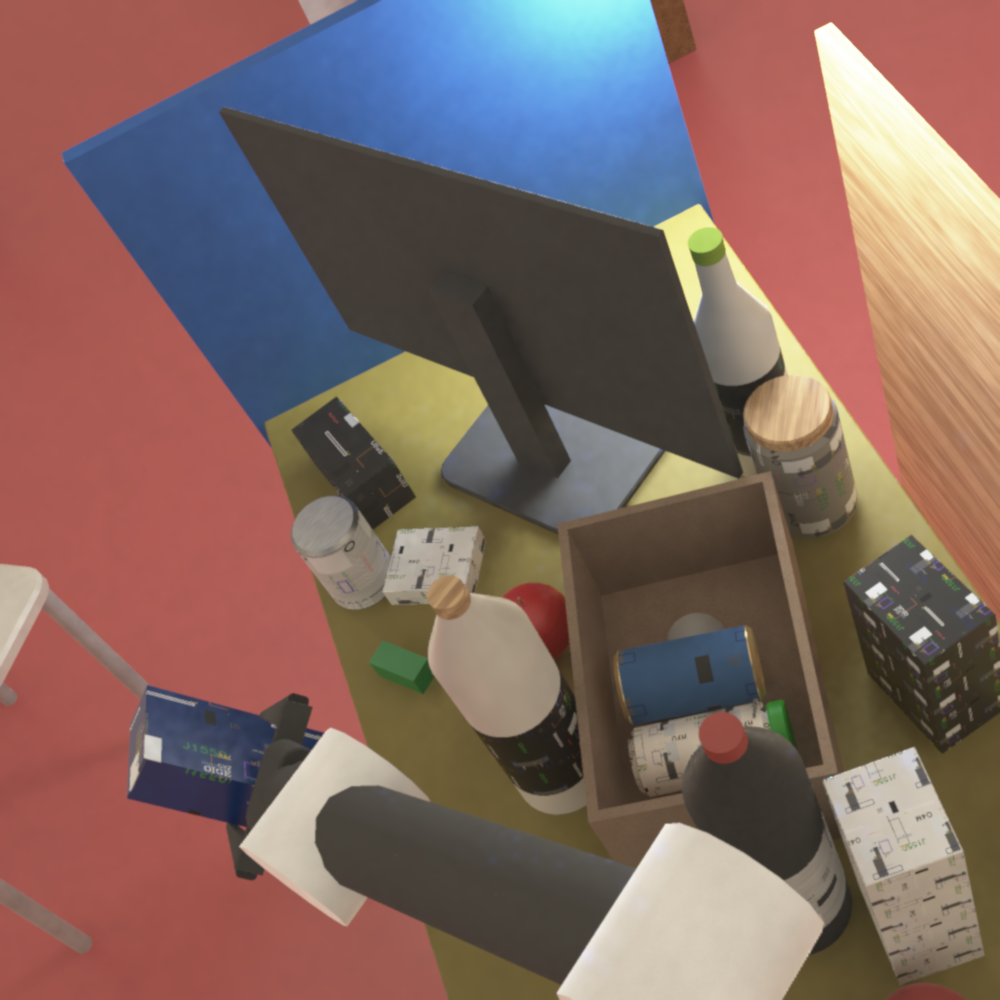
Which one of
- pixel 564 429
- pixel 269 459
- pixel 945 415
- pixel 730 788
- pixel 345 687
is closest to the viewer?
pixel 730 788

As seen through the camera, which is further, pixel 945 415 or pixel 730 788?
pixel 945 415

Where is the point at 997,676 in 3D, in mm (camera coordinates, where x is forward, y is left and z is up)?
(1205, -405, -144)

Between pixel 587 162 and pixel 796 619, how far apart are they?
0.638m

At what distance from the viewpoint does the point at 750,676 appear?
1.251 metres

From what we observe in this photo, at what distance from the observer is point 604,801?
4.000ft

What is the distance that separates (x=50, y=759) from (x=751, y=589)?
5.167ft

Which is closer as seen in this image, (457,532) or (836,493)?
(836,493)

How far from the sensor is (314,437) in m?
1.610

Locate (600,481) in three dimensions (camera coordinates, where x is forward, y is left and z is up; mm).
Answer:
(1522, -103, 19)

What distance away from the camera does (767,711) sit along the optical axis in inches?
49.53

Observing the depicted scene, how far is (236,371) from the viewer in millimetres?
1681

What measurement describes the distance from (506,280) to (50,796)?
1.572 meters

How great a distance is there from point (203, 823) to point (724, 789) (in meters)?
1.544

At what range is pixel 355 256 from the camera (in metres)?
1.475

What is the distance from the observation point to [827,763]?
3.763 ft

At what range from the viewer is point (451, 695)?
117.9 cm

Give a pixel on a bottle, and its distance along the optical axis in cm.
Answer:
[508,692], 116.2 cm
